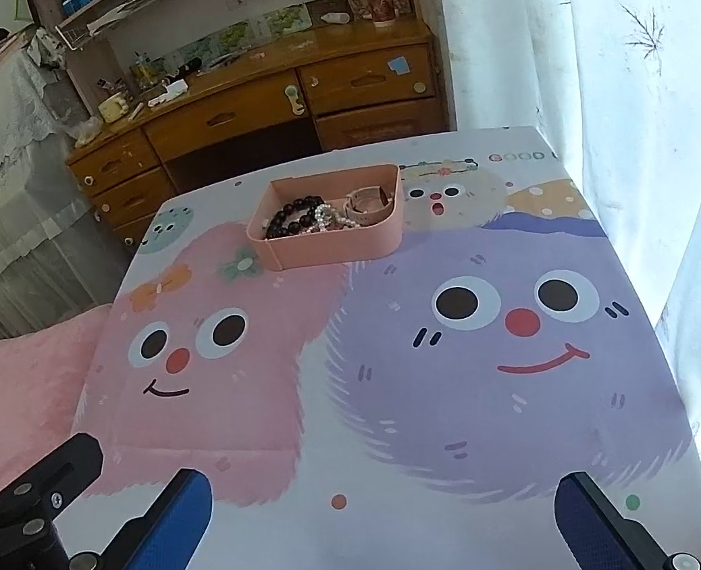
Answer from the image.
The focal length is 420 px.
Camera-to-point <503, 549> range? About 23.5 cm.
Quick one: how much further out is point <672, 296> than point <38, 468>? About 16.8 cm.
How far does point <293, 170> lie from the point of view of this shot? About 65.2 cm.
